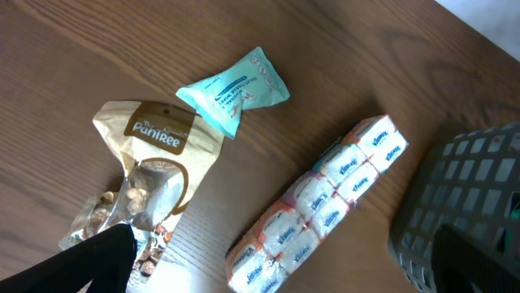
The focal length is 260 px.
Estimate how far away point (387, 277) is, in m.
0.391
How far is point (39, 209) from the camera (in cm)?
32.4
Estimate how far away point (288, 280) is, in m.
0.369
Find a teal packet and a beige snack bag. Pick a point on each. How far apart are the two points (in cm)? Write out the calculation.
Teal packet: at (248, 88), depth ≈ 32.6 cm
Beige snack bag: at (163, 142), depth ≈ 31.1 cm
Offset across the image ≈ 11.9 cm
Depth offset = 32.6 − 31.1 = 1.5 cm
Distance = √(offset across the image² + depth offset²) = √(11.9² + 1.5²) = 12.0 cm
